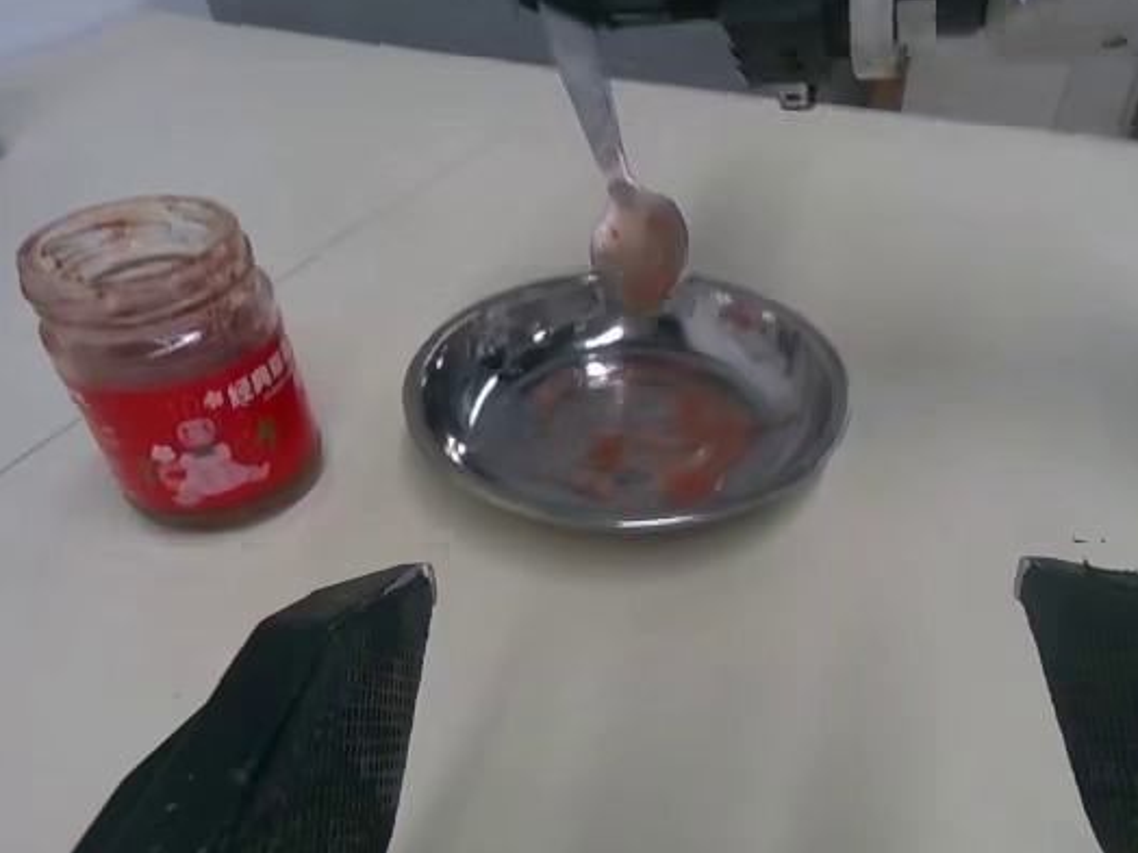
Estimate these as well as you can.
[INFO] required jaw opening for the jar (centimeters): 5.7
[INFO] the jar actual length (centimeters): 9.2
